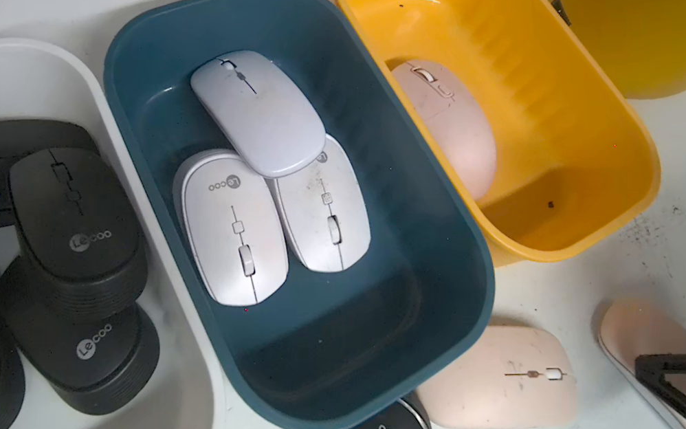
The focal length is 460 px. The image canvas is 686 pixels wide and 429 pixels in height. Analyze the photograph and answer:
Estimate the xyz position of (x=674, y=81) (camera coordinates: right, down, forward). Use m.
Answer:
(0.272, -0.107, 0.454)

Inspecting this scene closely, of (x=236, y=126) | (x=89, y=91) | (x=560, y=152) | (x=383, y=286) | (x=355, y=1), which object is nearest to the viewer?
(x=89, y=91)

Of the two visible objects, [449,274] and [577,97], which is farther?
[577,97]

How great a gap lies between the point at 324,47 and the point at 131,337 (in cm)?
22.0

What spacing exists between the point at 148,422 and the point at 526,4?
39.1 cm

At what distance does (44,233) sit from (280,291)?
14.4cm

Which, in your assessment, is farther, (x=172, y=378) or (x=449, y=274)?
(x=449, y=274)

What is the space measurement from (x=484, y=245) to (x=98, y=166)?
8.87 inches

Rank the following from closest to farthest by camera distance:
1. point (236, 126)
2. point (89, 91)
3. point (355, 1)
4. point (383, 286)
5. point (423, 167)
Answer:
point (89, 91), point (236, 126), point (423, 167), point (383, 286), point (355, 1)

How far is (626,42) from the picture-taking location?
430 millimetres

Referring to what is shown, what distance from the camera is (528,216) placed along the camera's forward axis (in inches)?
15.51

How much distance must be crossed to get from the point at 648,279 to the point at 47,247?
431 mm

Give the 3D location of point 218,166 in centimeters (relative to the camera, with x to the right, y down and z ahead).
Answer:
(-7.8, -2.8, 27.8)

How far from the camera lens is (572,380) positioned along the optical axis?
13.35 inches

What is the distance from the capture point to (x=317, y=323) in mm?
300

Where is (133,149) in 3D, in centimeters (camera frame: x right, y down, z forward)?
(-11.2, -3.2, 22.8)

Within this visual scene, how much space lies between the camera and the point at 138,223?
0.762 ft

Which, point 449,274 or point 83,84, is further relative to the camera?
point 449,274

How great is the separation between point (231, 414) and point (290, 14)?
248 mm

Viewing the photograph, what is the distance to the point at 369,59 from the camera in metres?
0.31

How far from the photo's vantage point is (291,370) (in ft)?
0.93

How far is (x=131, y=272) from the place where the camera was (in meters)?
0.22

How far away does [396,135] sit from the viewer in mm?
310
